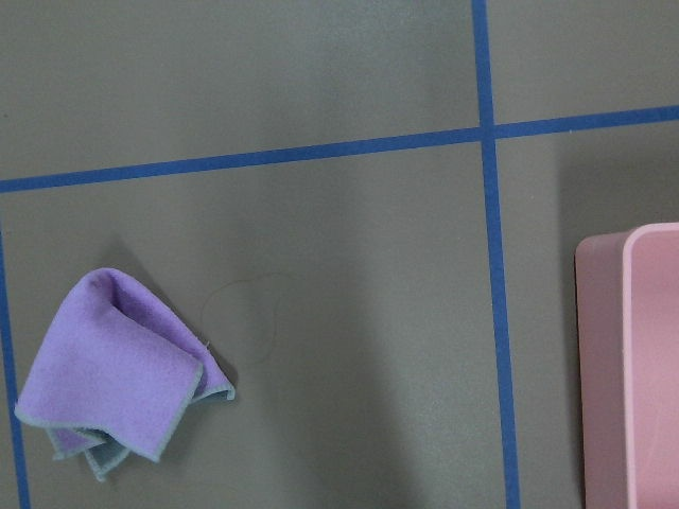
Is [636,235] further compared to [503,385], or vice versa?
[503,385]

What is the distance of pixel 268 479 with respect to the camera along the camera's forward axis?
39.0 centimetres

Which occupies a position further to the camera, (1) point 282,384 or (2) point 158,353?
(1) point 282,384

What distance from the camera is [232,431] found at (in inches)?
15.42

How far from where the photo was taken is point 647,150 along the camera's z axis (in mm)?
340

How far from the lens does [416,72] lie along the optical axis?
358mm

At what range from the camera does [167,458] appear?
15.76 inches

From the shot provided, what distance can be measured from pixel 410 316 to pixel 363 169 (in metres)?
0.116

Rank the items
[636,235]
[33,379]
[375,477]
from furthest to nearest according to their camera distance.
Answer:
[375,477] > [33,379] > [636,235]

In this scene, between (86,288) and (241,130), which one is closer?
(86,288)

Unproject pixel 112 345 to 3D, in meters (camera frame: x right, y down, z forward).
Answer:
(-0.158, 0.064, 0.341)

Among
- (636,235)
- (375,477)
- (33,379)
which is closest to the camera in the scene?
(636,235)

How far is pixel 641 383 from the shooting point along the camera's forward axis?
347 mm

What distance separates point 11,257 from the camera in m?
0.410

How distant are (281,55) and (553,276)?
259 mm

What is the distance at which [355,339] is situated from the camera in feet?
1.229

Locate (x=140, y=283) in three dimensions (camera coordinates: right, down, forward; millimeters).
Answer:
(-154, 24, 377)

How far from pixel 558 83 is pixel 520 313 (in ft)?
0.545

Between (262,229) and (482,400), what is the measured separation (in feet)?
0.688

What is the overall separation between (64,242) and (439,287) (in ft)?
1.000

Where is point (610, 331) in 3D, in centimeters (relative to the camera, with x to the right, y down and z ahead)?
(15.3, 4.4, 27.7)

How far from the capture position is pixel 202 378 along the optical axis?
370 millimetres

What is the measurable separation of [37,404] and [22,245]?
0.475 feet
